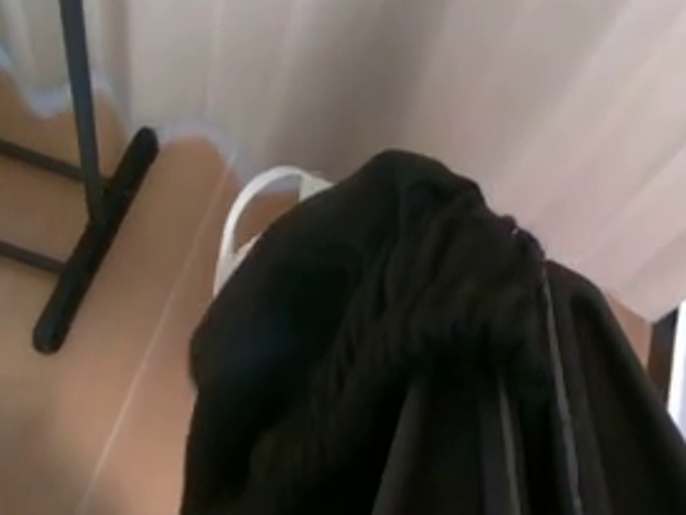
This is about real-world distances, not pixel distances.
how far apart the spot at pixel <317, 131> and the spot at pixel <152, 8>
29.4 cm

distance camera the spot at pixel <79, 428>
119.7 cm

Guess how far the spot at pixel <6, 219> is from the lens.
132.0 cm

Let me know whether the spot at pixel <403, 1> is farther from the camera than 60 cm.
Yes

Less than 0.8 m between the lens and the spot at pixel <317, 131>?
No

